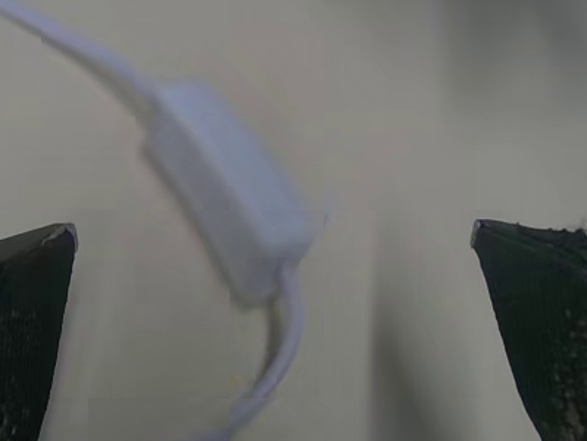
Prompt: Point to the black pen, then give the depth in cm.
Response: not visible

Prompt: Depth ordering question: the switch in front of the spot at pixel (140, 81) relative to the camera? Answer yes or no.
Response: yes

